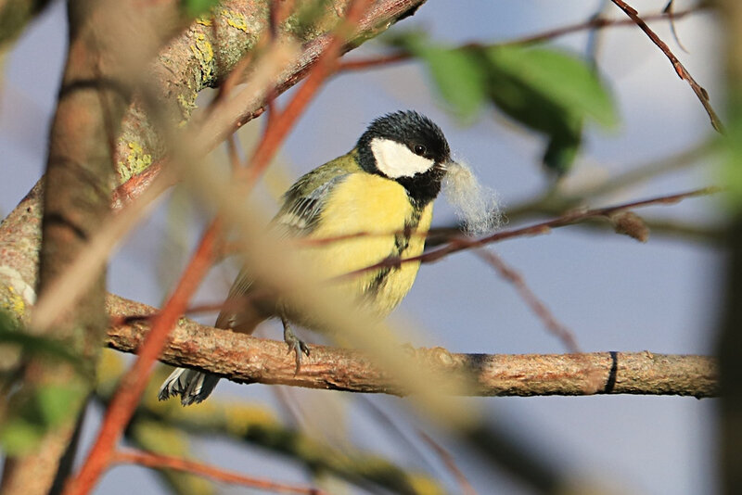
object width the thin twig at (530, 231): 0.3 cm
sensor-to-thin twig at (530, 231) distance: 45.1 cm
